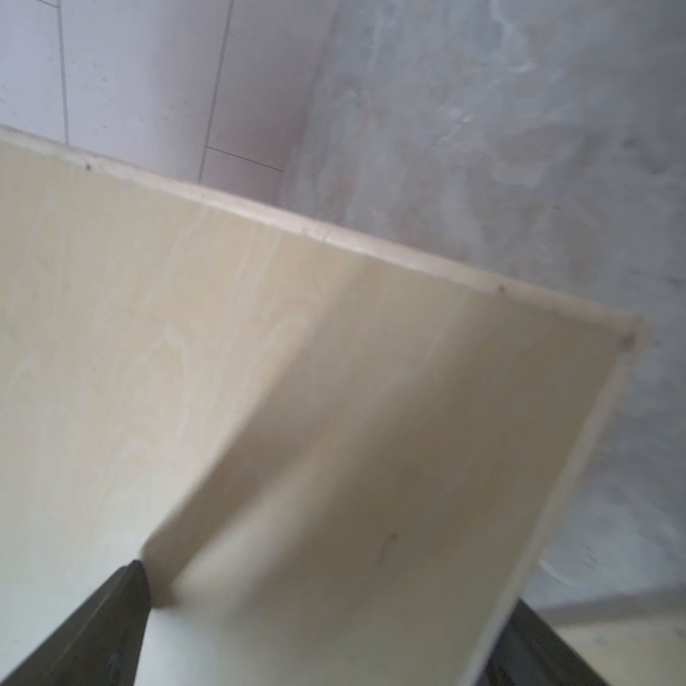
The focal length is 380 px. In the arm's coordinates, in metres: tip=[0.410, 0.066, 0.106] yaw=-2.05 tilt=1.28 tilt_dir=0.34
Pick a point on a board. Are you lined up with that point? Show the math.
Board: at (93, 365)
Where the gripper would land, going straight down: (303, 580)
Offset right in the image ≈ 0.001 m
Offset up in the image ≈ 0.046 m
Image right, in the arm's axes = (cos(yaw), sin(yaw)) = (cos(-2.05), sin(-2.05)) = (-0.461, -0.887)
Image up, in the arm's axes = (-sin(yaw), cos(yaw)) = (0.887, -0.461)
Move = offset right × image right + offset up × image up = 0.001 × (-0.461, -0.887) + 0.046 × (0.887, -0.461) = (0.040, -0.022) m
Goal = tip + move = (0.410, 0.066) + (0.040, -0.022) = (0.450, 0.044) m
Distance to move = √(0.040² + (-0.022)²) = 0.046 m
Lined up (within 0.02 m)? 0.046 ≥ 0.02, so no
